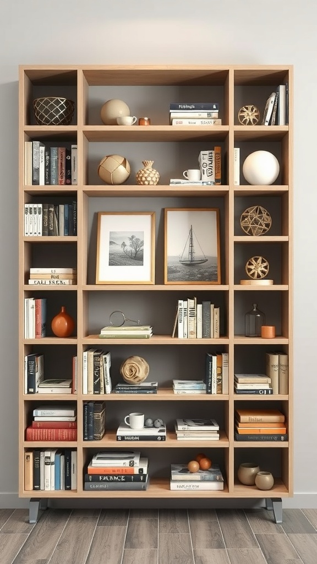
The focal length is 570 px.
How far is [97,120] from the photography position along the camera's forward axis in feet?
10.5

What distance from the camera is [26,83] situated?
3061 millimetres

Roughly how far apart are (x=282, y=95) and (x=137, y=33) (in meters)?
0.90

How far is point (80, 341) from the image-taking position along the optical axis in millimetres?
2928

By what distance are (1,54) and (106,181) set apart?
3.15 ft

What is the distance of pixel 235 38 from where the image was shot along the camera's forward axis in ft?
10.4

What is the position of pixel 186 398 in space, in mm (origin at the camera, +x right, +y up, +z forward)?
(146, -599, 2936)

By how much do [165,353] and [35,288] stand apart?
815 mm

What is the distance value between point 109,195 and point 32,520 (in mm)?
1764

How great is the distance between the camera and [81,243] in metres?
2.95

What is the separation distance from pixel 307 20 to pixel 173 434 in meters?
2.40

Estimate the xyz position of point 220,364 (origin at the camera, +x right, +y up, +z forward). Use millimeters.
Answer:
(321, -427, 2961)

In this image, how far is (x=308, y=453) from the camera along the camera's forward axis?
10.4 ft

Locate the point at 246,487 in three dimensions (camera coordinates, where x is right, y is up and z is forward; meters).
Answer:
(0.46, -1.08, 2.99)

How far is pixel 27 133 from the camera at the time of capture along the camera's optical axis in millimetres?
3027

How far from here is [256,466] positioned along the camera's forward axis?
9.98ft

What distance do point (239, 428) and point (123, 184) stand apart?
4.76ft

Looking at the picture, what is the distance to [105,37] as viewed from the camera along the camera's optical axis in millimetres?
3189
